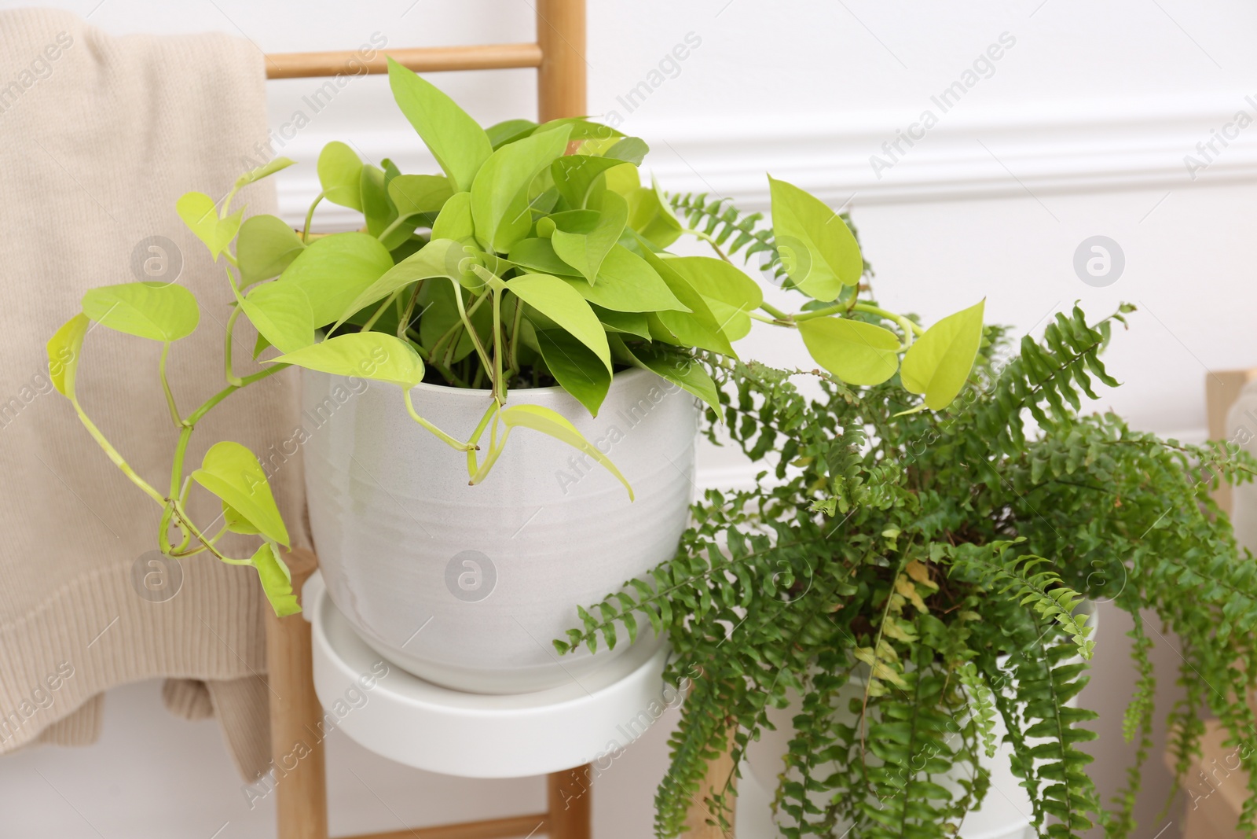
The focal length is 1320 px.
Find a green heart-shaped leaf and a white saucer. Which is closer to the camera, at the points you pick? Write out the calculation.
Green heart-shaped leaf: at (361, 358), depth: about 53.8 cm
White saucer: at (475, 716), depth: about 63.7 cm
Comparison: 53.8 < 63.7
Closer: green heart-shaped leaf
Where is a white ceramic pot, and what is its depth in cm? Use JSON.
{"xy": [492, 532], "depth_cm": 59.5}
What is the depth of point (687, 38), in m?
0.916
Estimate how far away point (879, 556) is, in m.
0.667
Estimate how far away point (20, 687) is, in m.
0.808
